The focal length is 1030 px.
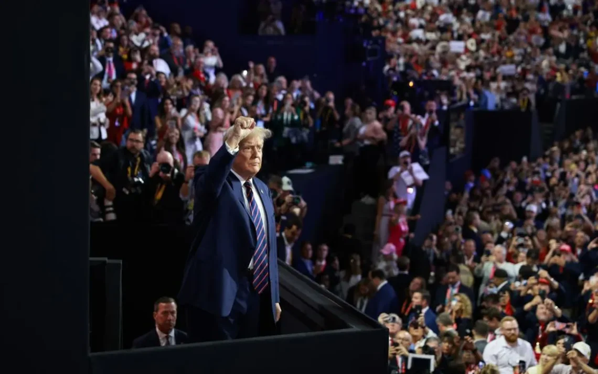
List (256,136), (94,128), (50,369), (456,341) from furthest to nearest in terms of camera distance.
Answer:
(94,128), (456,341), (256,136), (50,369)

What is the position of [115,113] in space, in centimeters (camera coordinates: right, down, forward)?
(-195, -78, 1098)

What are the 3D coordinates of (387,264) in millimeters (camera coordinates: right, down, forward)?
(1019, 887, 11844)

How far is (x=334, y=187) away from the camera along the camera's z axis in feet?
45.0

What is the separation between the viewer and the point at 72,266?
3.21 meters

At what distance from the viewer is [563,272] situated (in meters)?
11.1

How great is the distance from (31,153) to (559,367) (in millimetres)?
5558

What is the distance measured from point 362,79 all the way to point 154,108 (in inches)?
270

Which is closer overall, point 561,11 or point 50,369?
point 50,369

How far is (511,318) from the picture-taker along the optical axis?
27.6ft

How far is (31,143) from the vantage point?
3.10 metres

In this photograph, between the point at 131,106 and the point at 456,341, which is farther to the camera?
the point at 131,106

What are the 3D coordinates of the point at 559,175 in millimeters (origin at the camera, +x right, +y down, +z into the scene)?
(4479, -203, 17734)

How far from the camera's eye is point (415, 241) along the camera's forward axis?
1408 centimetres

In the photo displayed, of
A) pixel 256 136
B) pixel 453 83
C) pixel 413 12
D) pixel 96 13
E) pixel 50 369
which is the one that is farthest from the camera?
pixel 413 12

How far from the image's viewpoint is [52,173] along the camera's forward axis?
10.3ft

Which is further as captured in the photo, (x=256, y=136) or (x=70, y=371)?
(x=256, y=136)

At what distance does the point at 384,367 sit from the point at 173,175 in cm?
476

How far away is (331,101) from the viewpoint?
48.9 ft

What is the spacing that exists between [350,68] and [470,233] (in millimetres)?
5034

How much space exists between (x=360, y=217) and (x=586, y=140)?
8.41m

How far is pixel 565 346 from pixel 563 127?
1517 centimetres

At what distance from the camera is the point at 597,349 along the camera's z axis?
27.9 ft
